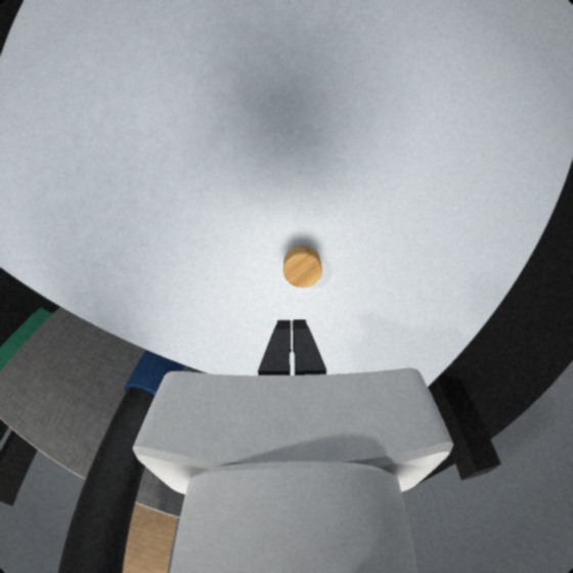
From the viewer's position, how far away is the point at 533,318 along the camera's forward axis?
1.339m

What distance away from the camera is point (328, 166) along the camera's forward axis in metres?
0.201

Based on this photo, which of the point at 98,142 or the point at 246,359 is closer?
the point at 98,142

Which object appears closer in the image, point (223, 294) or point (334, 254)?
point (334, 254)

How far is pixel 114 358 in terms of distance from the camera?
0.555m

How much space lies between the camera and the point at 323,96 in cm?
16.9

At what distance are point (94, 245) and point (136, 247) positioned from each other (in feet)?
0.220

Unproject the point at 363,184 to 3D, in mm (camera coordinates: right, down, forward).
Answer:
(71, -93, 208)

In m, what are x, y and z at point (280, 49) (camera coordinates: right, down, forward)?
(-0.005, -0.203, 0.146)

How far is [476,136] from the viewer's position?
170 millimetres

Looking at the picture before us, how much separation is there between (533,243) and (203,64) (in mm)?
444

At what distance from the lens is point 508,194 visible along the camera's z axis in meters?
0.196

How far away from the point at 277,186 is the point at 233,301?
0.133 metres

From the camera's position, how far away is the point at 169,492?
0.353 m

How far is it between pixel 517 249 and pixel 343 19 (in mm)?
332

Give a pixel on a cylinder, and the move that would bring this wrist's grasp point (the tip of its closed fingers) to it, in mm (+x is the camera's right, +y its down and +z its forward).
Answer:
(302, 266), offset (11, -43, 82)

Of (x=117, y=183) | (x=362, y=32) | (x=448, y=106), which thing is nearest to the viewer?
(x=362, y=32)

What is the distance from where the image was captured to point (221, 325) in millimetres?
291
